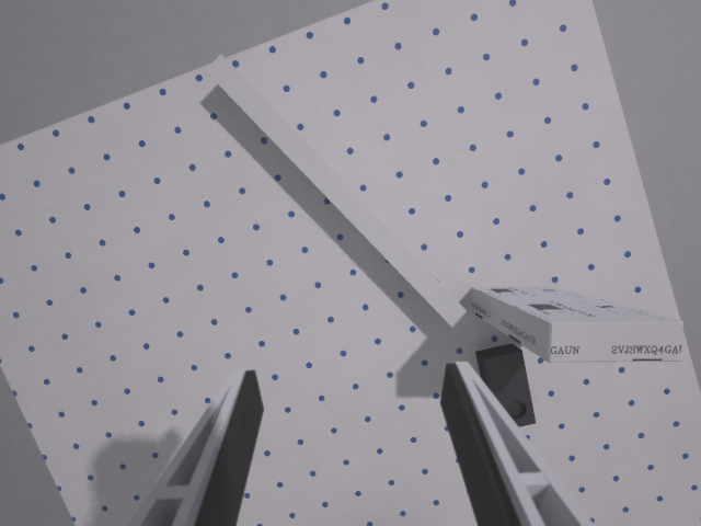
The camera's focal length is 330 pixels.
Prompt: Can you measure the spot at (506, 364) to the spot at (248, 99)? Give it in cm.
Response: 28 centimeters.

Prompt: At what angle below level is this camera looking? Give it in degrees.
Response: 85°.

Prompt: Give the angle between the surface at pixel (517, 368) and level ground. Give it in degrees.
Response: 0°.

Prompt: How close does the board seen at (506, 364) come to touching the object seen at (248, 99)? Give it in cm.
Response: 3 centimeters.

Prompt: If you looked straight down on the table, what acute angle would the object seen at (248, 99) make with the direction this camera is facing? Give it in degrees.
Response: 47°.

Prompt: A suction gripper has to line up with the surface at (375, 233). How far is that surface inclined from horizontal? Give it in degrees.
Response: 0°.

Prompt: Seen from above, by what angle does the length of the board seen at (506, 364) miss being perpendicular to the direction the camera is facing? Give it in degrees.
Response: 77°.

